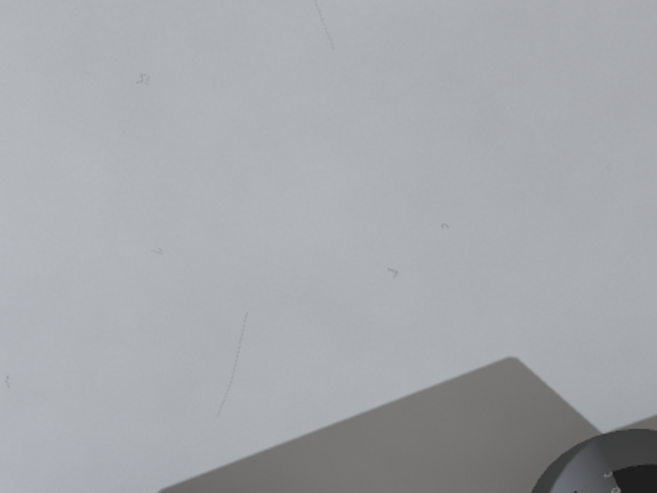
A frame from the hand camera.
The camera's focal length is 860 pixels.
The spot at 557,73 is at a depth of 19.2 cm.
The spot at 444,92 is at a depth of 19.4 cm.
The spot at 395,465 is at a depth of 23.2 cm.
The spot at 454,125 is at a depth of 19.7 cm.
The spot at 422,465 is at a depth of 23.2 cm.
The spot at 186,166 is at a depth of 20.2 cm.
